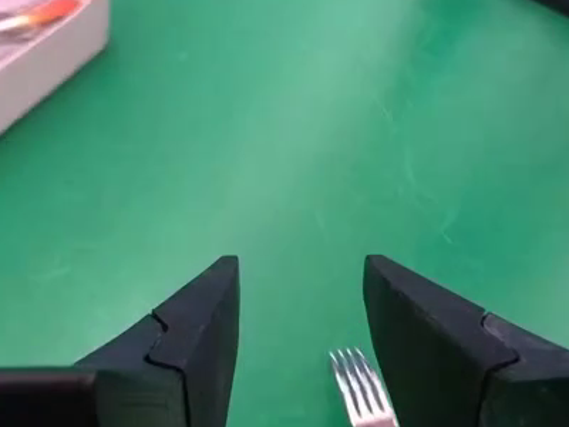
| the fork at column 374, row 424 depth along approach from fingertips | 0.11 m |
| sideways and up-down fingertip shift to the fork at column 374, row 424 | Right 0.06 m, down 0.16 m |
